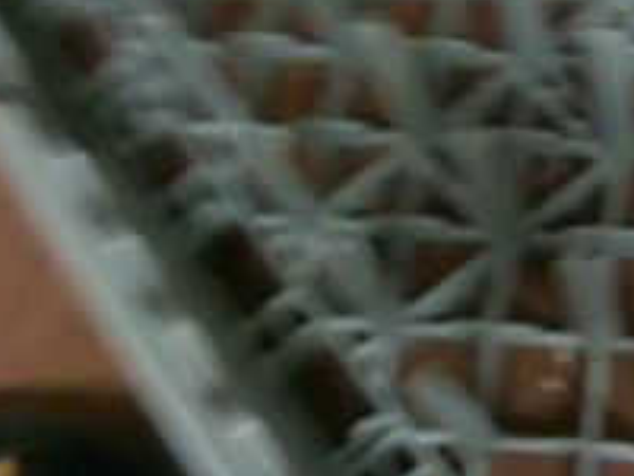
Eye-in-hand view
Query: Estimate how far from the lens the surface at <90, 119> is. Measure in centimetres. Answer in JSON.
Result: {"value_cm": 44.2}
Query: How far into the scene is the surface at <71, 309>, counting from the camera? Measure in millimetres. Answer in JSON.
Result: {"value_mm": 438}
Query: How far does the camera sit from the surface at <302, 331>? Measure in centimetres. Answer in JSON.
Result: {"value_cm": 38.4}
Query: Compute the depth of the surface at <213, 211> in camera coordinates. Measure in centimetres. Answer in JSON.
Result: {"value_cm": 41.3}
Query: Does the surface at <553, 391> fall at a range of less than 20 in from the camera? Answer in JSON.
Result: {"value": true}
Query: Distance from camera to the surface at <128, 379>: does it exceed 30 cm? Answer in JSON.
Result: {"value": true}
